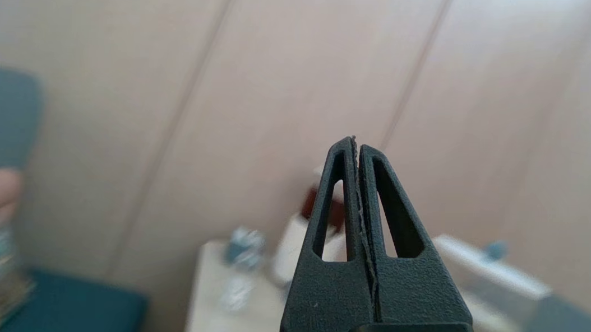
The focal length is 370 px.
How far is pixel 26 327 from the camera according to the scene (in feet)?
4.456

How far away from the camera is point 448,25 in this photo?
1.570m

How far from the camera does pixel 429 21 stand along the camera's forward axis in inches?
62.41

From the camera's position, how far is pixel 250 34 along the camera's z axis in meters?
1.618

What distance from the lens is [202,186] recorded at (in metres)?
1.283

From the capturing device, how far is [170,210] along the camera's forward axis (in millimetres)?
1276

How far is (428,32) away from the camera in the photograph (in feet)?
5.221

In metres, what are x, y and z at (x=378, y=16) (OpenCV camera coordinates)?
(0.381, -0.684, 1.639)

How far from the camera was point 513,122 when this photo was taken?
144.9cm

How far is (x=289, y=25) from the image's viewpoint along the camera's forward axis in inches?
63.20
